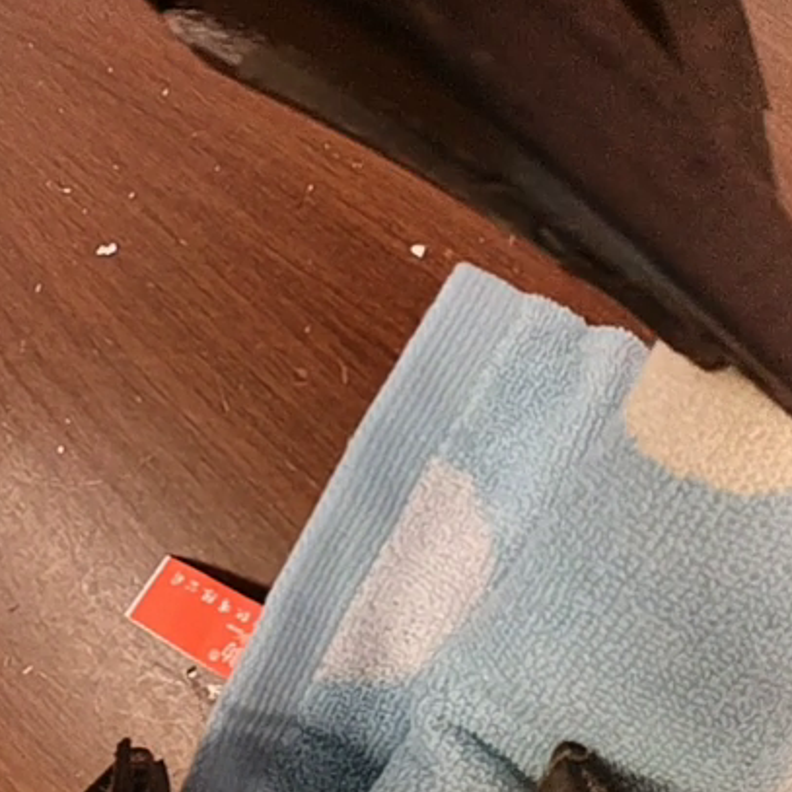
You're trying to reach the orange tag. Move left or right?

Left

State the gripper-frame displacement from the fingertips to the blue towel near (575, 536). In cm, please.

Right 3.1 cm; up 3.8 cm; forward 1.2 cm

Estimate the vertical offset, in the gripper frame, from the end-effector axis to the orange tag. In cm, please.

Up 0.4 cm

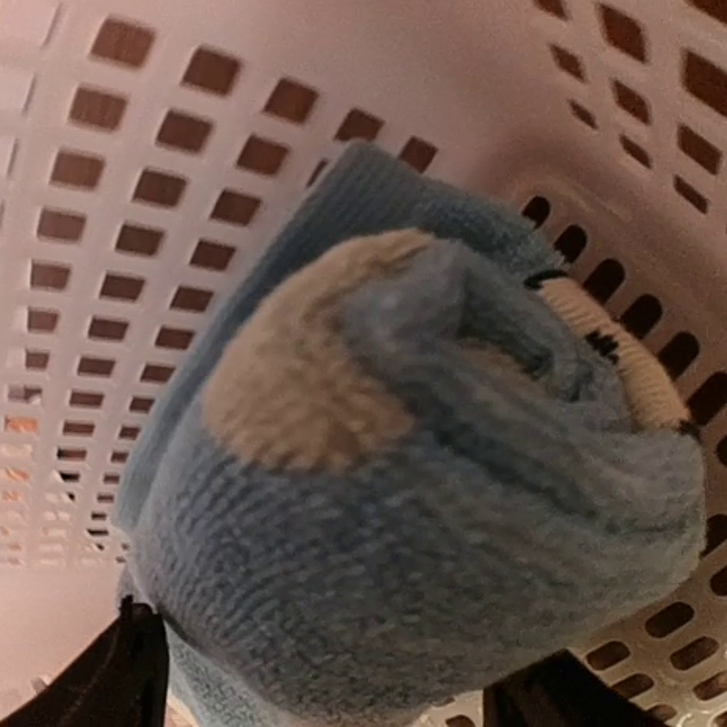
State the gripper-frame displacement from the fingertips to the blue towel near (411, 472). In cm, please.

Right 1.0 cm; up 4.9 cm; back 1.3 cm

